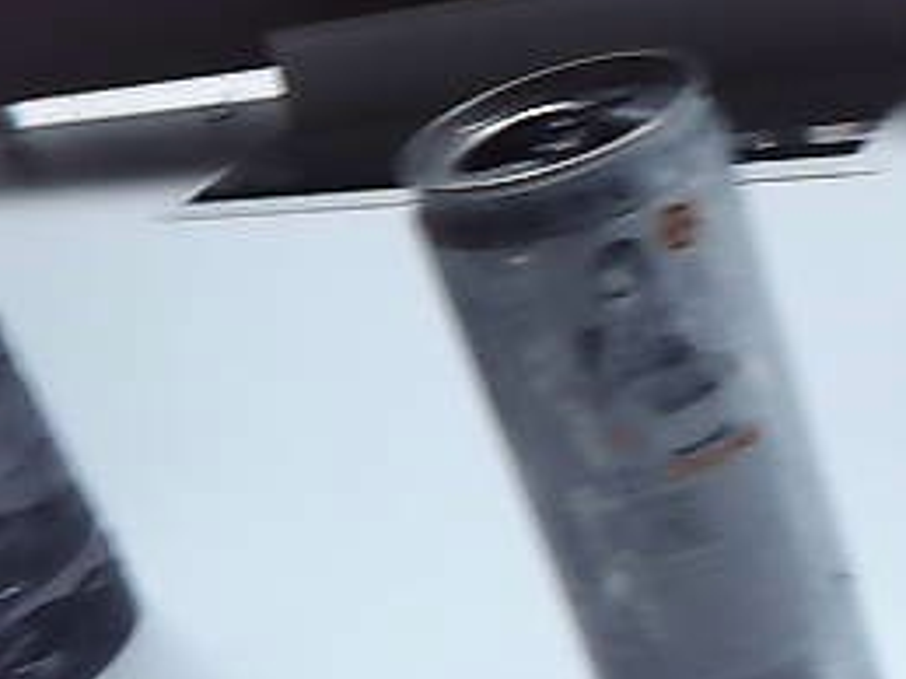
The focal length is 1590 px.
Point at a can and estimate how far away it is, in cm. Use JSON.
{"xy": [582, 215], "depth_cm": 25.1}
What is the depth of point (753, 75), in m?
0.684
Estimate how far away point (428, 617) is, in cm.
41.9
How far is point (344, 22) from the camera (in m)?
0.795
